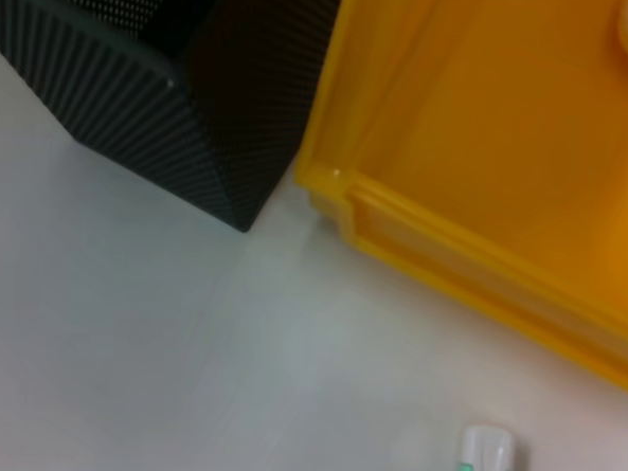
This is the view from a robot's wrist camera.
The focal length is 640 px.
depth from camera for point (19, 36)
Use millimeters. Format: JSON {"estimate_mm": 153}
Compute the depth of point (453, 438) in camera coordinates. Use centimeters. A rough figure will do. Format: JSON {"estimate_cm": 21}
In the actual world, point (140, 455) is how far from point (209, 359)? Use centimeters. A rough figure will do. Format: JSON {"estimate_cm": 4}
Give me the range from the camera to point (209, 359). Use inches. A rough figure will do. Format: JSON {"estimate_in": 8}
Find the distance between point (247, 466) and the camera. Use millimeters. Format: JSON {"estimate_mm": 202}
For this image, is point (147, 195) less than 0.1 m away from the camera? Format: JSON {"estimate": false}
